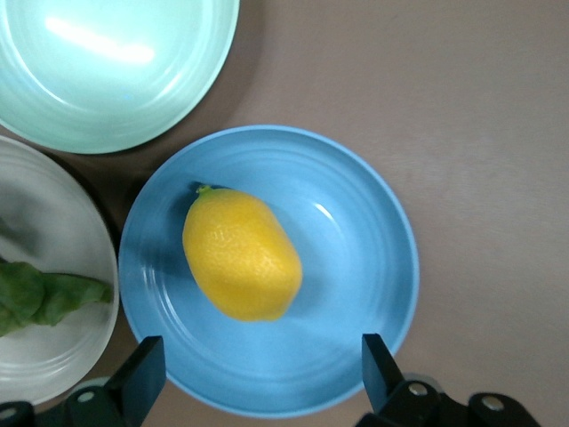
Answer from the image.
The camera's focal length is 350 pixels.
How far does the mint-green plate @ 99,45 sit to either side of the jaws (inches)? No need to be exact.
Answer: 4 in to the left
Looking at the image, is the blue plate @ 324,213 situated on the gripper's left or right?
Answer: right
What's the approach distance from the fingertips to the mint-green plate @ 99,45 (inches)? No need to be exact.
Answer: about 3 in
how much further forward from the jaw tips to the blue plate @ 324,213
Give it in inches. No need to be exact.
Answer: about 3 in
For the blue plate @ 324,213, give the up-or-down offset from the gripper's boresight in the wrist image. Give it in inches. No need to be exact.
Answer: 2 in up
